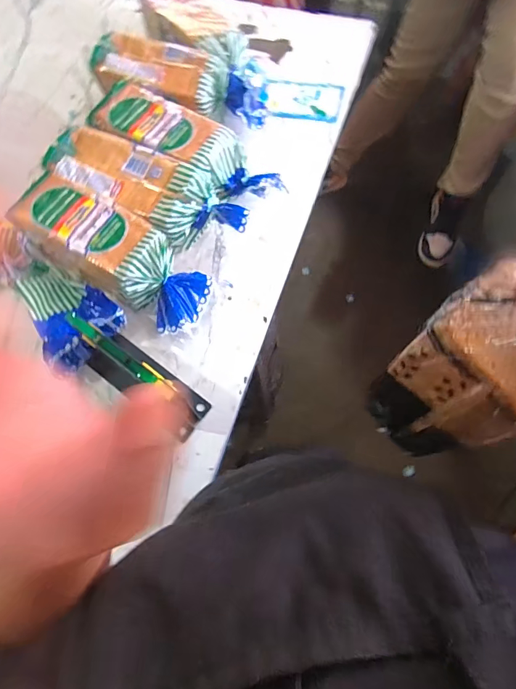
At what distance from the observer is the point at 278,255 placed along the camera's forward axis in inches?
29.43

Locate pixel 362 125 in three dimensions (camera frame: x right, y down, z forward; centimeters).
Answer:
(39.4, -82.9, 152.7)

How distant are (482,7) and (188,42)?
0.884 meters

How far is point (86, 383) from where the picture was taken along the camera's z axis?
652 millimetres

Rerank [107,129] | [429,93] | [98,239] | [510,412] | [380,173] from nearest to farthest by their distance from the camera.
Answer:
1. [510,412]
2. [98,239]
3. [107,129]
4. [429,93]
5. [380,173]

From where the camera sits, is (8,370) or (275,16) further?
(275,16)

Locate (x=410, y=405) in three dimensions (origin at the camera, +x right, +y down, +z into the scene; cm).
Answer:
(18.8, 7.6, 50.0)

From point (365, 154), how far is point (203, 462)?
141.6 cm

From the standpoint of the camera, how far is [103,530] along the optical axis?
12.1cm

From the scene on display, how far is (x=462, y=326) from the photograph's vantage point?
0.313 m

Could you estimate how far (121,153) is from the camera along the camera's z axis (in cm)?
69.3

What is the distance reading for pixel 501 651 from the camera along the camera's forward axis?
16.9 centimetres

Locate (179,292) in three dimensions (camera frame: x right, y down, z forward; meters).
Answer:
(-0.131, -0.086, 0.669)

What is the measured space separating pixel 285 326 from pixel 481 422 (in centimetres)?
111.2

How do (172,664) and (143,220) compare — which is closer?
(172,664)

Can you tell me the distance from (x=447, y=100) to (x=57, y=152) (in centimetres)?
123.8

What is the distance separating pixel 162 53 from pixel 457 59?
968mm

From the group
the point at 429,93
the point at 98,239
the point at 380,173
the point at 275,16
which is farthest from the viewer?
the point at 380,173

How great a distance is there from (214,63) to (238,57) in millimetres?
85

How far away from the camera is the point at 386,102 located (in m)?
1.439

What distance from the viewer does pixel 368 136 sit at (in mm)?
1535

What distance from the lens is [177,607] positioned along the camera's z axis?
20.1cm

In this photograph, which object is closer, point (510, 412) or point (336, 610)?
point (336, 610)
